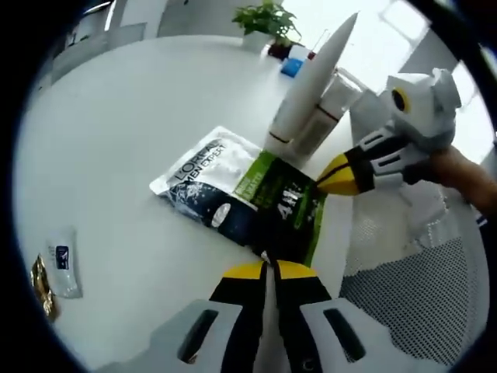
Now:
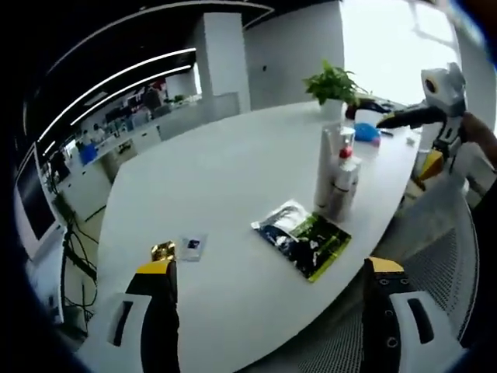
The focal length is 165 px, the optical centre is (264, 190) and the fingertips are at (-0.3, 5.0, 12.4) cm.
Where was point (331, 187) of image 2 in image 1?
[311, 113]
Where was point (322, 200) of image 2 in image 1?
[290, 131]
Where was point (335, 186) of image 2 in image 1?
[323, 111]
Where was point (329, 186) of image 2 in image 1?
[309, 111]
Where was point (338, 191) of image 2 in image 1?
[324, 118]
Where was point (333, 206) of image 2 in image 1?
[306, 140]
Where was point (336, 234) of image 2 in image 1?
[307, 186]
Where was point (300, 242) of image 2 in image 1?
[262, 211]
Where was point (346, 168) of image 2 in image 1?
[347, 85]
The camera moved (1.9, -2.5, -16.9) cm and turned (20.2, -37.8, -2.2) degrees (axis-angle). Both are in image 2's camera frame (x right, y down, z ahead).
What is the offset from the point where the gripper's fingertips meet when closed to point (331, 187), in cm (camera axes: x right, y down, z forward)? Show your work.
In image 1: (311, 113)
Lens distortion: large, but it mostly cancels out here
Corrected for the turn = (311, 113) rotated by (-20.2, 37.8, 2.2) degrees = (472, 160)
Shift in x = 472 - 331 = 141 px
Pixels from centre = 472 - 264 = 208 px
Depth = (focal length * move right - pixels from centre * move ahead) / shift = (165 * 1.9 - 208 * (-16.9)) / 141 = (313.5 - (-3515.2)) / 141 = 3828.7 / 141 = 27.2 cm
Right of the camera: about 11.6 cm
Down from the camera: about -0.6 cm
From the fingertips = (right, down, depth) - fingertips = (11.6, -0.6, 27.2) - (-0.3, 5.0, 12.4) = (11.9, -5.6, 14.8) cm
Between the fingers? no
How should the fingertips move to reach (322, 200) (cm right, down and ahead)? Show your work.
In image 1: (290, 131)
Lens distortion: small
Corrected for the turn = (290, 131) rotated by (-20.2, 37.8, 2.2) degrees = (434, 187)
Shift in x = 434 - 322 = 112 px
Pixels from centre = 434 - 264 = 170 px
Depth = (focal length * move right - pixels from centre * move ahead) / shift = (165 * 1.9 - 170 * (-16.9)) / 112 = (313.5 - (-2873)) / 112 = 3186.5 / 112 = 28.5 cm
Right of the camera: about 10.4 cm
Down from the camera: about 1.8 cm
From the fingertips = (right, down, depth) - fingertips = (10.4, 1.8, 28.5) - (-0.3, 5.0, 12.4) = (10.7, -3.2, 16.1) cm
Between the fingers? no
